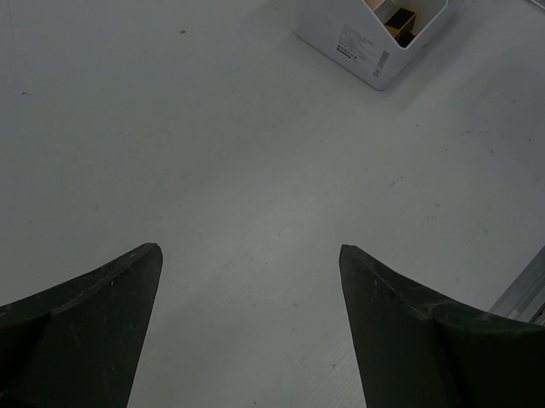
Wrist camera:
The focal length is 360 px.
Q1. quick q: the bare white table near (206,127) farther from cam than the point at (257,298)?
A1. yes

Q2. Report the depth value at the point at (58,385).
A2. 7.6 centimetres

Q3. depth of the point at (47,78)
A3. 42.7 centimetres

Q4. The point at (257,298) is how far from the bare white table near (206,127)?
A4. 20.2 centimetres

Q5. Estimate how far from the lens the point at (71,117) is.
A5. 41.0 centimetres

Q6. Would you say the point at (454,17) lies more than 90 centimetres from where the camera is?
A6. no

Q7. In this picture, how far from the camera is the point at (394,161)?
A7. 41.1 centimetres

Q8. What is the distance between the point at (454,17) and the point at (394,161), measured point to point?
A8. 24.3 centimetres

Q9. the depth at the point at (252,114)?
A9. 42.4 centimetres

